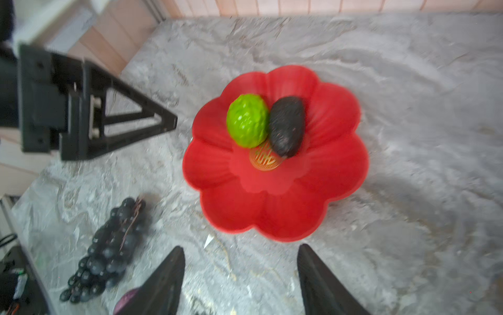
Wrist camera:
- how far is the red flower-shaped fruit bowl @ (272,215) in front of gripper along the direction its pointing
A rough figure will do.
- I'd say 4 in.
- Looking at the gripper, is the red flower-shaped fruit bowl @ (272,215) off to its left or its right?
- right
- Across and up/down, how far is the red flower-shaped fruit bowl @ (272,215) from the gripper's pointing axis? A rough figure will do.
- Go 2 in right and 3 in down.
